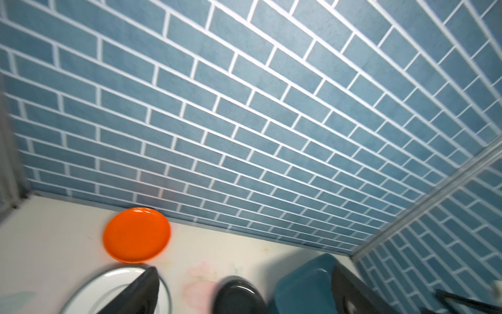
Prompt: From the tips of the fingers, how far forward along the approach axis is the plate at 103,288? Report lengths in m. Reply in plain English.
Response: About 0.157 m.

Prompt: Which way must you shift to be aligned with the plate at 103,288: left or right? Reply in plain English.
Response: Left, as far as I can tell.

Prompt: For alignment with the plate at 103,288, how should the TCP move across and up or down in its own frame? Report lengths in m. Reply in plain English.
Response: The gripper should go 0.278 m to the left and 0.262 m down.

